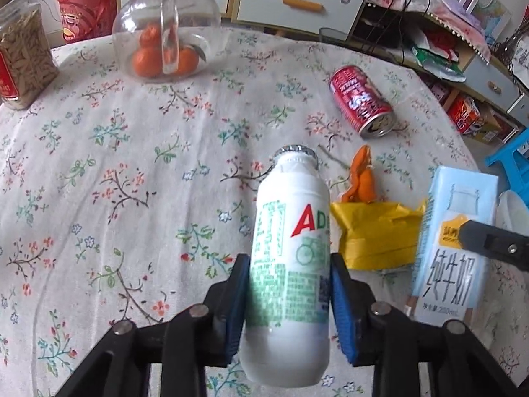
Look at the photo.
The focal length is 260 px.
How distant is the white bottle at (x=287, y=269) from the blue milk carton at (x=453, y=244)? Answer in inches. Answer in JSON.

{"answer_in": 4.3}

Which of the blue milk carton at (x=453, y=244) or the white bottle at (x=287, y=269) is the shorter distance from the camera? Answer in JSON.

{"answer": "white bottle"}

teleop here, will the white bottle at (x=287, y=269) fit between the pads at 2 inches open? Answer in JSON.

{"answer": true}

